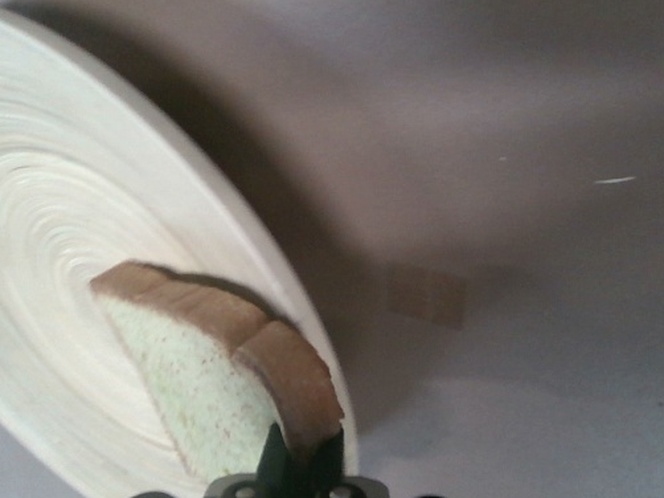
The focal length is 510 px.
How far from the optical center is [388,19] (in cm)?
14.6

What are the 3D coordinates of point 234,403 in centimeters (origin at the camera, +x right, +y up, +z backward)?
(-3.3, -5.2, -17.0)

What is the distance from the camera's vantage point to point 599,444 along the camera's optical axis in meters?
0.182

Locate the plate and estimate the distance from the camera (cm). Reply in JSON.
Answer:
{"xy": [11, 254], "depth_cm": 27.4}

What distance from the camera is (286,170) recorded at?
188mm

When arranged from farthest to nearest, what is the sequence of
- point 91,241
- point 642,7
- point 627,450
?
point 91,241 → point 627,450 → point 642,7

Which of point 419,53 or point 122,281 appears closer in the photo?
point 419,53

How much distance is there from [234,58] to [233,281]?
7.7 cm

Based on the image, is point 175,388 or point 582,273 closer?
point 582,273

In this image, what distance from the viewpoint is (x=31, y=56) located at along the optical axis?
159mm

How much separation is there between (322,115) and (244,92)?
0.031 meters

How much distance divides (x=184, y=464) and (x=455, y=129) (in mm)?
190

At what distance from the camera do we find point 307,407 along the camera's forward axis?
0.141m

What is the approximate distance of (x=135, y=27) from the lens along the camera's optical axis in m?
0.188

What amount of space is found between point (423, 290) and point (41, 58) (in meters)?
0.143

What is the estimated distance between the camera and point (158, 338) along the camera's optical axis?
0.193 meters

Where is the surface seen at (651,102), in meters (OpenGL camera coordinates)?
(0.079, 0.036, -0.126)

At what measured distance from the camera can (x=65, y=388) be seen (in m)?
0.317

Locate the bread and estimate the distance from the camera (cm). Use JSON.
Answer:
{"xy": [201, 383], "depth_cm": 18.3}
